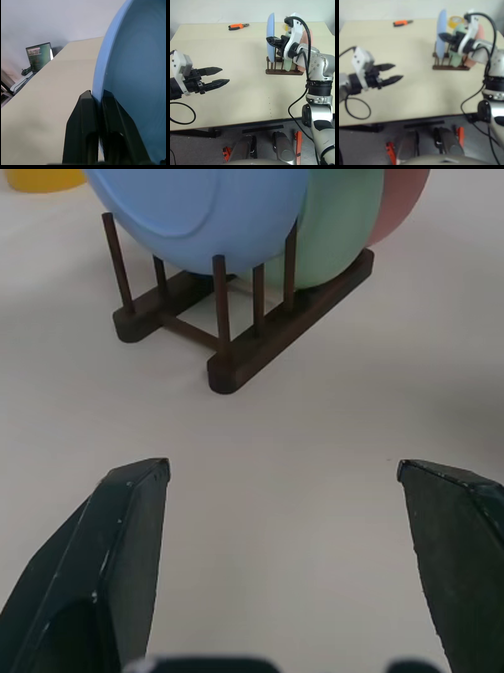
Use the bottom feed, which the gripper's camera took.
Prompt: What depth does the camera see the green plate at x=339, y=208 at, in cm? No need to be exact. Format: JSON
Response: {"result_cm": 31}

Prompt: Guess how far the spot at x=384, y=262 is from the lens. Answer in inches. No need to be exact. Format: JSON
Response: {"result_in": 17}

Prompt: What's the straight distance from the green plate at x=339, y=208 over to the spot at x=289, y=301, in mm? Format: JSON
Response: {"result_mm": 69}

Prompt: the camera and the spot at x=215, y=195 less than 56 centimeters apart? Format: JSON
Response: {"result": true}

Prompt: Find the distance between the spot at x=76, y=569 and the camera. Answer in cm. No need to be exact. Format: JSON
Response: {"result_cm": 6}

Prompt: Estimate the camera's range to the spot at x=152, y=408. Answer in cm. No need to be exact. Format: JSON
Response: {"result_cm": 31}

